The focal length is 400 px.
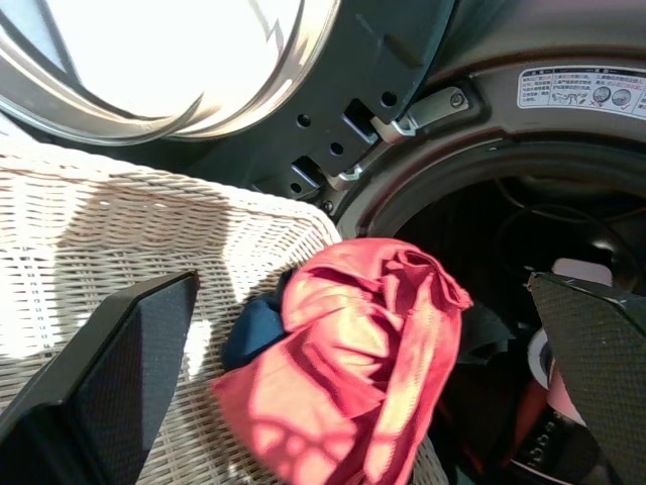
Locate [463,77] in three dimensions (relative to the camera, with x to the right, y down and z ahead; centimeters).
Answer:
(9.7, -11.4, 26.3)

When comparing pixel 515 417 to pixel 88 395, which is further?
pixel 515 417

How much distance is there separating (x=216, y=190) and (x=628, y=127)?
24.8 cm

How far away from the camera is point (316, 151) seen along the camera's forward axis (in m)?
0.295

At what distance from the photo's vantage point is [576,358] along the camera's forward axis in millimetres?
92

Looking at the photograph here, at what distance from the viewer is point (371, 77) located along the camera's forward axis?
0.810ft

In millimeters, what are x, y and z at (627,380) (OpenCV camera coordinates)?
(61, 27, 78)

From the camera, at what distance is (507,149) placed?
26.7 cm

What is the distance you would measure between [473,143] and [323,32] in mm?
129

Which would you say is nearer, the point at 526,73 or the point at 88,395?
the point at 88,395

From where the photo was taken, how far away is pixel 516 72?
0.805 ft

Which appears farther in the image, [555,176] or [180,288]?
[555,176]

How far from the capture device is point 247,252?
33.3 cm

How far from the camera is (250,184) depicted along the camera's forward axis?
332 millimetres

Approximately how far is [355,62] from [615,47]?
0.142 meters

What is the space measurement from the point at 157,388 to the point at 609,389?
97mm

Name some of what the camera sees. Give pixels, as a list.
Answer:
- round clear glass door [152, 62]

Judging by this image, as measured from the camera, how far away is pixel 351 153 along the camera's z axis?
11.42 inches
